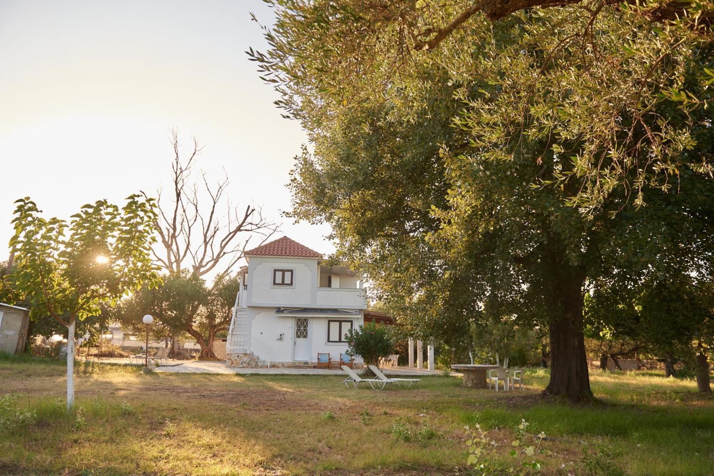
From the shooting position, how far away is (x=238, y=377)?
2028cm

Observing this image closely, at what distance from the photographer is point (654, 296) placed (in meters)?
11.2

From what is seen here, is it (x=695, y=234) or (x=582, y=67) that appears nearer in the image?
(x=582, y=67)

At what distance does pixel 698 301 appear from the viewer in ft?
37.1

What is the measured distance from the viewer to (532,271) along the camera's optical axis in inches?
427

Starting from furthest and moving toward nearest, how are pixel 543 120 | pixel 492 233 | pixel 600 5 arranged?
pixel 492 233, pixel 543 120, pixel 600 5

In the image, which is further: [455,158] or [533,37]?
[455,158]

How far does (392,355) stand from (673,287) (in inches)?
769

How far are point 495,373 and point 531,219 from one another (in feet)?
43.7

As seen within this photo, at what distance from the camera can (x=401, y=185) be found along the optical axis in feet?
37.7

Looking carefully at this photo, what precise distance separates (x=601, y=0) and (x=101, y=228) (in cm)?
832

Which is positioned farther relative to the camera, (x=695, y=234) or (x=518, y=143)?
(x=695, y=234)

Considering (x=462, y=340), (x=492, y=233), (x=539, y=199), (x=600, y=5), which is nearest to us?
(x=600, y=5)

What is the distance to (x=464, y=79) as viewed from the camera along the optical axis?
5395mm

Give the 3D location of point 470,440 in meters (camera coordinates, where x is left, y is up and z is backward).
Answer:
(-1.10, -1.96, -4.76)

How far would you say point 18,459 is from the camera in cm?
573

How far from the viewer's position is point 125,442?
6801mm

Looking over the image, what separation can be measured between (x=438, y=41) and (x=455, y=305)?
7.16 meters

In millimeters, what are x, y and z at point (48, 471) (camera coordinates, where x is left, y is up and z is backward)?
(3420, -2599, -5465)

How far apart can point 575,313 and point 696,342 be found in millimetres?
5007

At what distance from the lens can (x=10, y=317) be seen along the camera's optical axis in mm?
22516

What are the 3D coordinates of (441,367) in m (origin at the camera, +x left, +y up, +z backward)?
(-4.94, -7.59, -28.83)

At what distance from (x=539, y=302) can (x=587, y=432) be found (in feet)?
10.6
